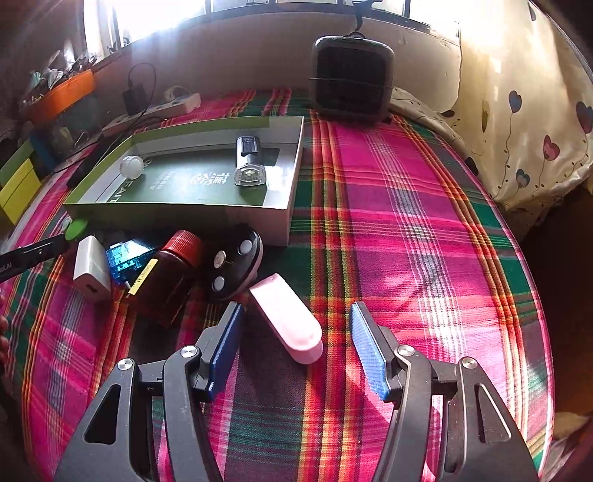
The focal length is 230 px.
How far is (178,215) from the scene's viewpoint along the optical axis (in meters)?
0.137

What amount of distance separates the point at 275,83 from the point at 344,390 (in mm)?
533

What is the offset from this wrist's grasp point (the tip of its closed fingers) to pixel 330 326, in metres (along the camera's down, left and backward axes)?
(0.007, -0.018, 0.008)

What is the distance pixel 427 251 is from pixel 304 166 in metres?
0.137

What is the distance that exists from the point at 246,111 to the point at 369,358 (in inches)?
15.01

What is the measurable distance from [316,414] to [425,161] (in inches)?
11.04

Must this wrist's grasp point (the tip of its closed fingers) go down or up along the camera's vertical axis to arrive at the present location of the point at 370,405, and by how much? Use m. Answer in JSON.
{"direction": "down", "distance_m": 0.044}

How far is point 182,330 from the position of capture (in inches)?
4.66

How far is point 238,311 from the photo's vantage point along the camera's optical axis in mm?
104

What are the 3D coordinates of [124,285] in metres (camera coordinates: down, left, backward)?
(0.026, 0.119, -0.125)

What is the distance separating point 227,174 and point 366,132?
7.77 inches

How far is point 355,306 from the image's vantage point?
10.8cm

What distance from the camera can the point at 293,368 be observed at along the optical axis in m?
0.107

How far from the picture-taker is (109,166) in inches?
7.95

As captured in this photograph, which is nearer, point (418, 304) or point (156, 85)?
point (418, 304)

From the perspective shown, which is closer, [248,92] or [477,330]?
[477,330]

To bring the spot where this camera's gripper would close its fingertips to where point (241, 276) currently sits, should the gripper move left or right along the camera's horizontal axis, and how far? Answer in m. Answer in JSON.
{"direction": "left", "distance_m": 0.029}

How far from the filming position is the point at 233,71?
37.5cm

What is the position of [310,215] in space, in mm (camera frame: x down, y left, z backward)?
(-26, -12, -172)

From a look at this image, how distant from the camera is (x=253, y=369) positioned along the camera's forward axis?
107mm

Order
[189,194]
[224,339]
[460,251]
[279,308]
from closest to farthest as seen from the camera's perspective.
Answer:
[224,339] → [279,308] → [460,251] → [189,194]

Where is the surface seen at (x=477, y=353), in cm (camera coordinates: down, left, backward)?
(6.8, -11.9, -10.1)

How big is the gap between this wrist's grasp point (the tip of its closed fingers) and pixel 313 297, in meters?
0.013

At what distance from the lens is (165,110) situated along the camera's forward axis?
336 millimetres

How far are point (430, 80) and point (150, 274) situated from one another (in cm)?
59.4

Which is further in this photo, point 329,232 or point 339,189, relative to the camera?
point 339,189

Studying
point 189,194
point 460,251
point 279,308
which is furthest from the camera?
point 189,194
